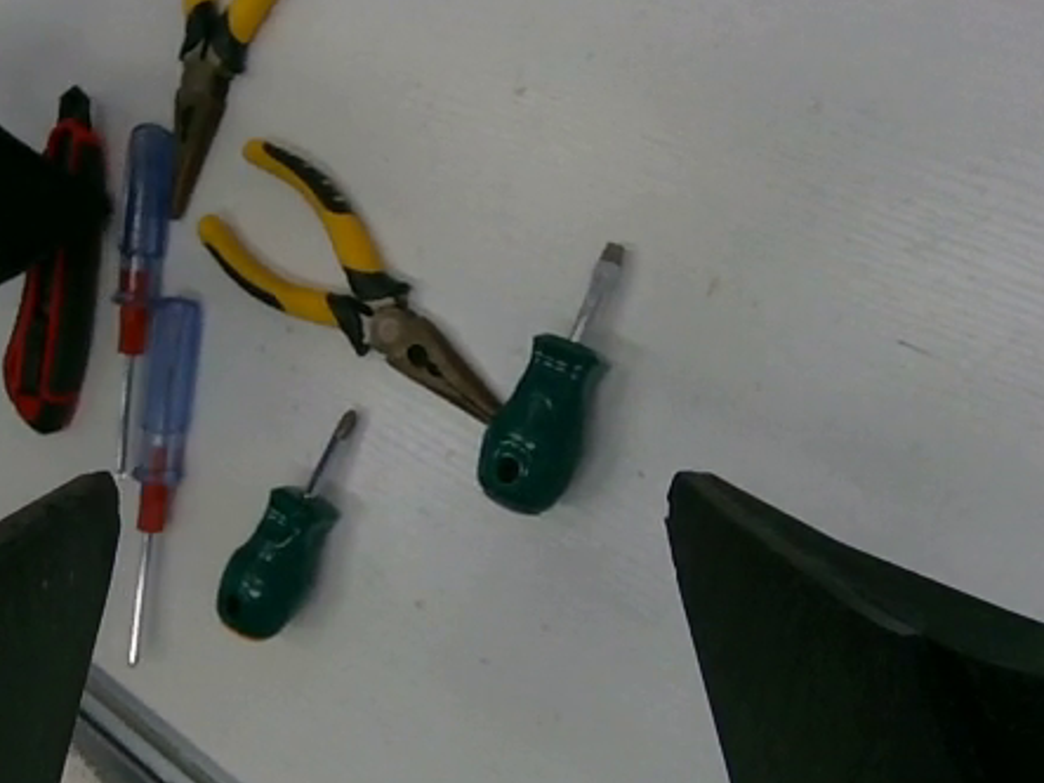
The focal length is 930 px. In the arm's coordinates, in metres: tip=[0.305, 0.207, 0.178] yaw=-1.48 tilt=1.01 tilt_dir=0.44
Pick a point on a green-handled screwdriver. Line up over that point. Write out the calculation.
Green-handled screwdriver: at (533, 439)
Going straight down, the gripper lands at: (663, 455)
Gap right in the picture ≈ -0.035 m
Gap up in the picture ≈ 0.006 m
Picture right, in the arm's axes = (cos(yaw), sin(yaw)) = (cos(-1.48), sin(-1.48)) = (0.091, -0.996)
Picture up, in the arm's axes = (-sin(yaw), cos(yaw)) = (0.996, 0.091)
Move = gap right × picture right + gap up × picture up = -0.035 × (0.091, -0.996) + 0.006 × (0.996, 0.091) = (0.003, 0.035) m
New position = tip + move = (0.305, 0.207) + (0.003, 0.035) = (0.308, 0.242) m
Length of the move = √(0.003² + 0.035²) = 0.035 m
Already lined up (within 0.02 m)? 0.035 ≥ 0.02, so no
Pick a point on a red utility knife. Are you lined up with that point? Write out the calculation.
Red utility knife: at (45, 357)
Going straight down, the gripper lands at: (663, 455)
Gap right in the picture ≈ -0.273 m
Gap up in the picture ≈ 0.045 m
Picture right, in the arm's axes = (cos(yaw), sin(yaw)) = (cos(-1.48), sin(-1.48)) = (0.091, -0.996)
Picture up, in the arm's axes = (-sin(yaw), cos(yaw)) = (0.996, 0.091)
Move = gap right × picture right + gap up × picture up = -0.273 × (0.091, -0.996) + 0.045 × (0.996, 0.091) = (0.020, 0.276) m
New position = tip + move = (0.305, 0.207) + (0.020, 0.276) = (0.325, 0.483) m
Length of the move = √(0.020² + 0.276²) = 0.277 m
Lined up (within 0.02 m)? 0.277 ≥ 0.02, so no
